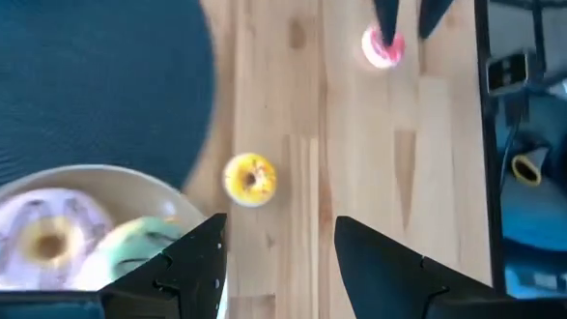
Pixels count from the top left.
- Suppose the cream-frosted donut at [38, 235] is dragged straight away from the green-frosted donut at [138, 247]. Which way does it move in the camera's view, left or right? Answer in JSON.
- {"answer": "left"}
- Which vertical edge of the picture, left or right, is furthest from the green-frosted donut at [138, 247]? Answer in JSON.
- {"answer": "right"}
